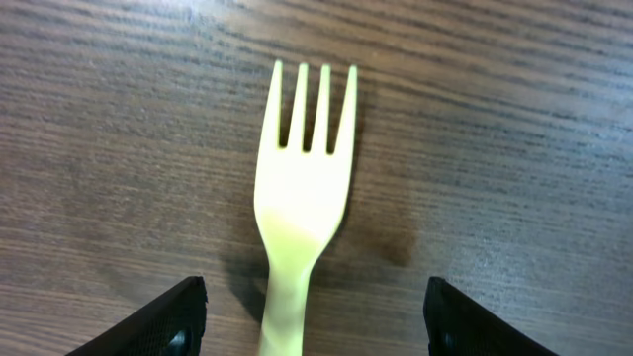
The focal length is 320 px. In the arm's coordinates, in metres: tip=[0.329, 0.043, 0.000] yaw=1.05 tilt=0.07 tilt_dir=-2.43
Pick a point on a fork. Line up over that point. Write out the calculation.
Fork: at (302, 178)
Going straight down, the gripper lands at: (315, 281)
Offset right in the image ≈ -0.004 m
Offset up in the image ≈ 0.033 m
Image right, in the arm's axes = (cos(yaw), sin(yaw)) = (cos(1.05), sin(1.05)) = (0.498, 0.867)
Image up, in the arm's axes = (-sin(yaw), cos(yaw)) = (-0.867, 0.498)
Move = offset right × image right + offset up × image up = -0.004 × (0.498, 0.867) + 0.033 × (-0.867, 0.498) = (-0.031, 0.013) m
New position = tip + move = (0.329, 0.043) + (-0.031, 0.013) = (0.298, 0.056) m
Length of the move = √((-0.031)² + 0.013²) = 0.034 m
Lined up to begin with (within 0.02 m)? 0.034 ≥ 0.02, so no
